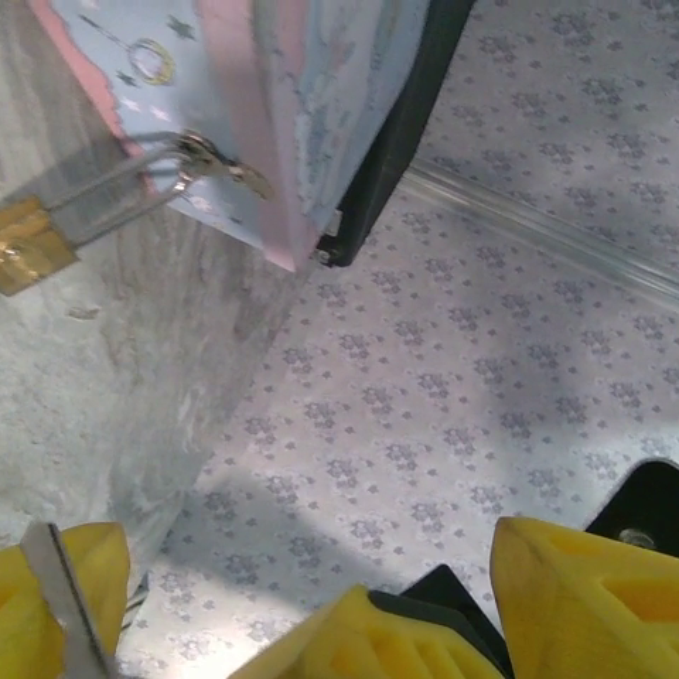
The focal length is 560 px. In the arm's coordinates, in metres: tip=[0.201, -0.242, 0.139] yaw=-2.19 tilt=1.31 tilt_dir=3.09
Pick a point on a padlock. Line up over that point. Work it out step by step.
Padlock: pixel (17, 245)
Going straight down, the gripper lands at: (306, 549)
Error right in the picture ≈ 0.029 m (measured parallel to the ground, though from here the point appears left of the landing spot)
Error up in the picture ≈ -0.052 m (measured parallel to the ground, though from here the point appears above the landing spot)
Picture right, in the arm's axes = (cos(yaw), sin(yaw)) = (cos(-2.19), sin(-2.19)) = (-0.580, -0.814)
Picture up, in the arm's axes = (-sin(yaw), cos(yaw)) = (0.814, -0.580)
Move = error right × picture right + error up × picture up = 0.029 × (-0.580, -0.814) + (-0.052) × (0.814, -0.580) = (-0.059, 0.007) m
Target = tip + move = (0.201, -0.242) + (-0.059, 0.007) = (0.142, -0.235) m
Distance to move = √((-0.059)² + 0.007²) = 0.059 m
Lined up before the move (within 0.02 m)? 0.059 ≥ 0.02, so no
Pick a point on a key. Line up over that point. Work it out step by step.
Key: pixel (61, 601)
Going straight down, the gripper lands at: (306, 549)
Error right in the picture ≈ -0.016 m
Error up in the picture ≈ 0.024 m (measured parallel to the ground, though from here the point appears below the landing spot)
Picture right, in the arm's axes = (cos(yaw), sin(yaw)) = (cos(-2.19), sin(-2.19)) = (-0.580, -0.814)
Picture up, in the arm's axes = (-sin(yaw), cos(yaw)) = (0.814, -0.580)
Move = error right × picture right + error up × picture up = -0.016 × (-0.580, -0.814) + 0.024 × (0.814, -0.580) = (0.029, -0.001) m
Target = tip + move = (0.201, -0.242) + (0.029, -0.001) = (0.230, -0.243) m
Distance to move = √(0.029² + (-0.001)²) = 0.029 m
Lined up before the move (within 0.02 m)? 0.029 ≥ 0.02, so no
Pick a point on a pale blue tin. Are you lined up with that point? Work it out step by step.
Pale blue tin: pixel (320, 86)
Going straight down, the gripper lands at: (306, 549)
Error right in the picture ≈ 0.106 m
Error up in the picture ≈ -0.046 m (measured parallel to the ground, though from here the point appears above the landing spot)
Picture right, in the arm's axes = (cos(yaw), sin(yaw)) = (cos(-2.19), sin(-2.19)) = (-0.580, -0.814)
Picture up, in the arm's axes = (-sin(yaw), cos(yaw)) = (0.814, -0.580)
Move = error right × picture right + error up × picture up = 0.106 × (-0.580, -0.814) + (-0.046) × (0.814, -0.580) = (-0.099, -0.060) m
Target = tip + move = (0.201, -0.242) + (-0.099, -0.060) = (0.102, -0.302) m
Distance to move = √((-0.099)² + (-0.060)²) = 0.116 m
Lined up (within 0.02 m)? 0.116 ≥ 0.02, so no
